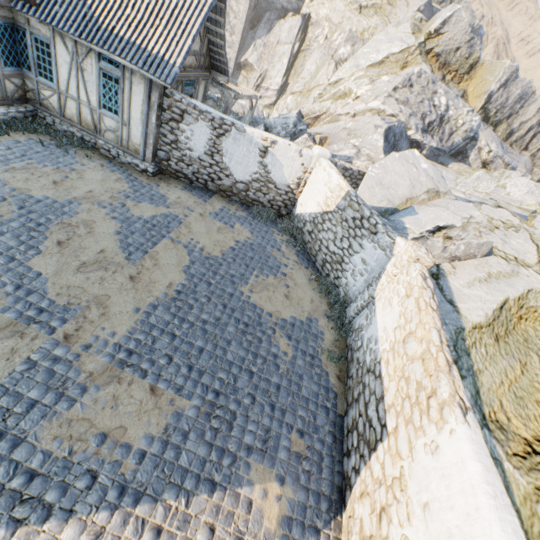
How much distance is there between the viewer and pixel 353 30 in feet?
95.7

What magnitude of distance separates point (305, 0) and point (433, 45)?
19.9m

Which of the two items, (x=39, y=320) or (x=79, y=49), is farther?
(x=79, y=49)

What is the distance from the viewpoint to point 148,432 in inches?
188

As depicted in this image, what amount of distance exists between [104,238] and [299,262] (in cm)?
640

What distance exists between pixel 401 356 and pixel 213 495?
428 cm

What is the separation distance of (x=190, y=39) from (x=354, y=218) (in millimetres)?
7619

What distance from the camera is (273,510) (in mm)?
4680

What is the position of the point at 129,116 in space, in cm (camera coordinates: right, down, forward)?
(-498, -545, 956)

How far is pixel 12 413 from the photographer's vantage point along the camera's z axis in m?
4.29

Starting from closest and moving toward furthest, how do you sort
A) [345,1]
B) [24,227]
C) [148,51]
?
[24,227] < [148,51] < [345,1]

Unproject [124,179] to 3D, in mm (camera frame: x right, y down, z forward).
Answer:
(-5306, -3307, 9844)

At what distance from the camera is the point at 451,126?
63.0 feet

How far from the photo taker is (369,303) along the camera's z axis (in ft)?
26.2

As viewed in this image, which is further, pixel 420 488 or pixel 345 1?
pixel 345 1

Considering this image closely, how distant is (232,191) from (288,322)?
21.3 feet

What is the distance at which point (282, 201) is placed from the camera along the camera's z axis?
38.8ft

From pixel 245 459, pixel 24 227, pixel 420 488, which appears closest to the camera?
pixel 420 488

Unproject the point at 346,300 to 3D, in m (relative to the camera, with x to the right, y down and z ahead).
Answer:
(2.61, 1.05, 9.22)

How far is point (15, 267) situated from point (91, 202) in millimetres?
3078

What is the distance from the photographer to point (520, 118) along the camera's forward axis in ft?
74.6

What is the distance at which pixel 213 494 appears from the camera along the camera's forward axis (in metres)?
4.52

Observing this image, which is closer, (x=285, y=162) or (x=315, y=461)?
(x=315, y=461)
